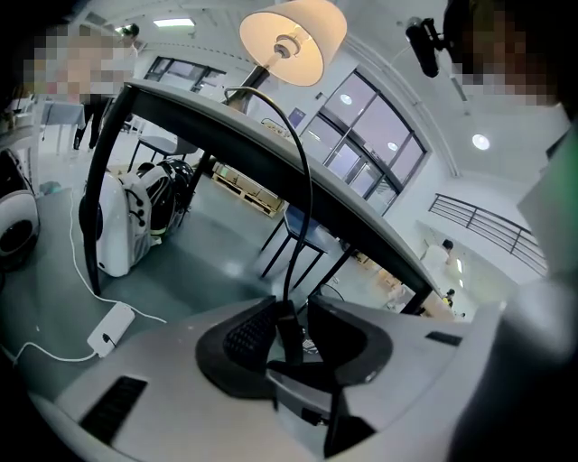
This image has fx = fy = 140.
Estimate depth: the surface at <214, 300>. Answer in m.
Roughly 0.620 meters.

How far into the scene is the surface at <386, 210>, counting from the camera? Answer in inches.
Close to 159.1 inches.

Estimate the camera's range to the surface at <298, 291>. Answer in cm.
I'd say 109.8 centimeters.

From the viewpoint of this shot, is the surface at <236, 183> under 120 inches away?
yep

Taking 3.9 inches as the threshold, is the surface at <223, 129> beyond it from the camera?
yep

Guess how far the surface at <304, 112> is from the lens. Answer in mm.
That's 2572 millimeters.

